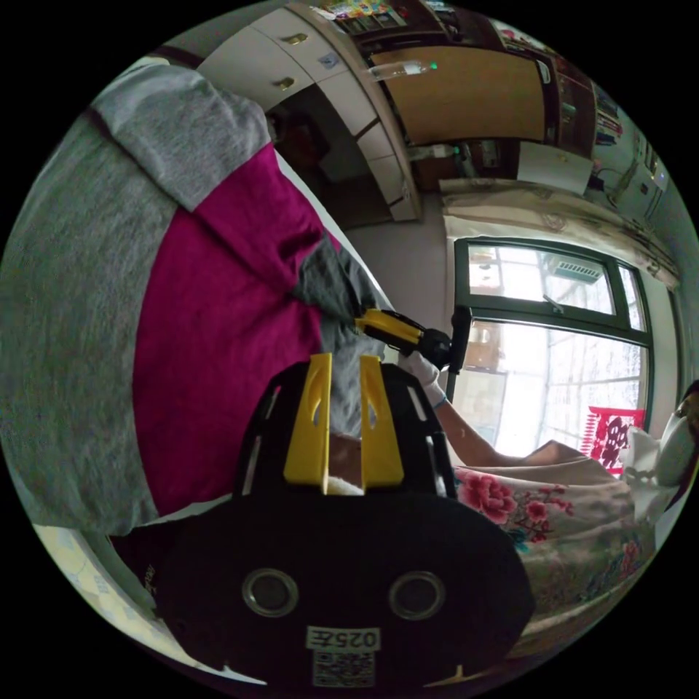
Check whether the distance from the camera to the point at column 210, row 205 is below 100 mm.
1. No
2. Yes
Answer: 1
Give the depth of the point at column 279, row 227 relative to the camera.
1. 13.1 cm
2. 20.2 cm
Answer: 2
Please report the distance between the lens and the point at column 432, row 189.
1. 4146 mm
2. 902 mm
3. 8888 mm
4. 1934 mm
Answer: 2
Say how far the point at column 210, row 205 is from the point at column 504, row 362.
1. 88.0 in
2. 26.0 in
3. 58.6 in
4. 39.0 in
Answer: 3
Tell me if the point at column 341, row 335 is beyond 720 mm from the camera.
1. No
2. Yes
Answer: 1
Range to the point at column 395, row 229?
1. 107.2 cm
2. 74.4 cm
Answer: 1
